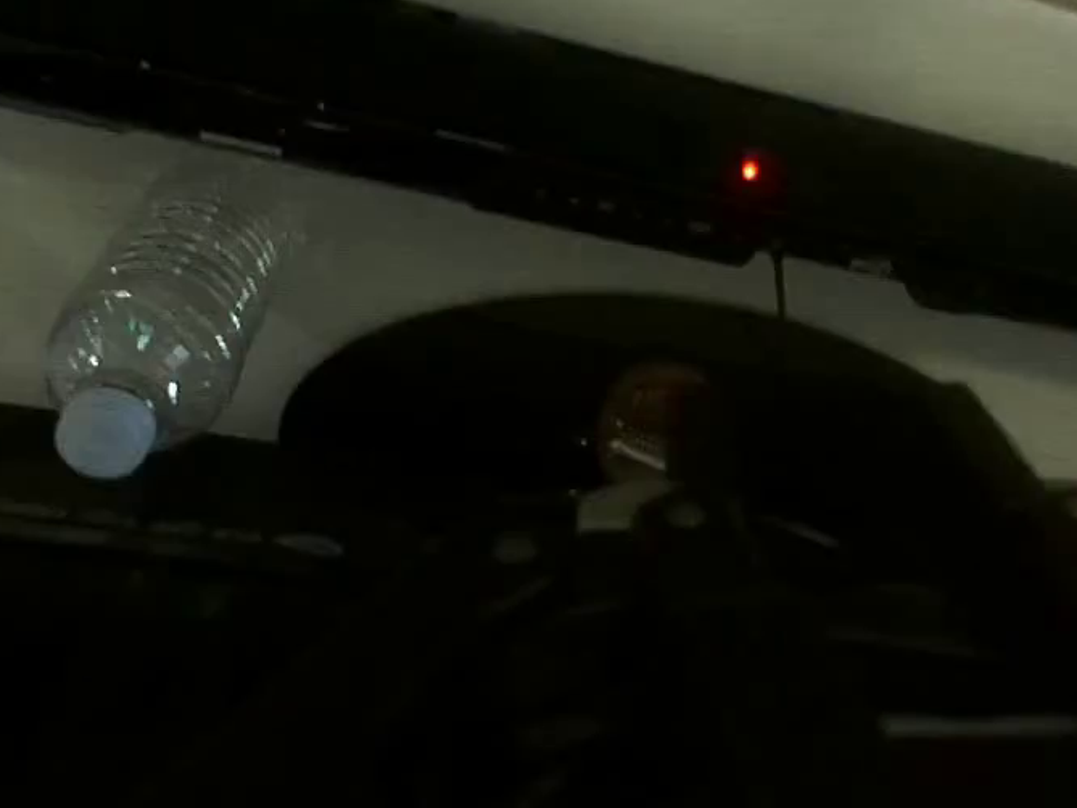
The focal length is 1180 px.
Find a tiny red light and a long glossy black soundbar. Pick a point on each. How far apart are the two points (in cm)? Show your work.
Tiny red light: at (749, 171), depth ≈ 47.4 cm
Long glossy black soundbar: at (477, 102), depth ≈ 45.4 cm
Difference across the image ≈ 11.0 cm
Depth difference = 47.4 - 45.4 = 2.0 cm
Straight-line distance = √(difference across the image² + depth difference²) = √(11.0² + 2.0²) = 11.2 cm
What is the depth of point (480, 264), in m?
0.568
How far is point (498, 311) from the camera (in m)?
0.576
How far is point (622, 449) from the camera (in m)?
0.567
